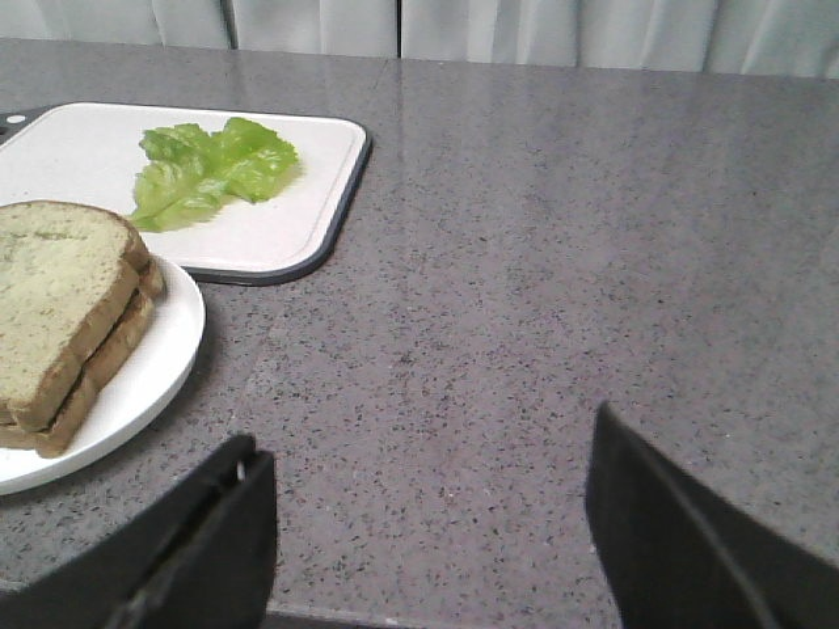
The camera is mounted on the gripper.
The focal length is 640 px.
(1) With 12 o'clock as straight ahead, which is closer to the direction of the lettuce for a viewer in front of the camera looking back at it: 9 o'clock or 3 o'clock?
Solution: 3 o'clock
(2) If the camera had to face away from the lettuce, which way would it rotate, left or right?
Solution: right
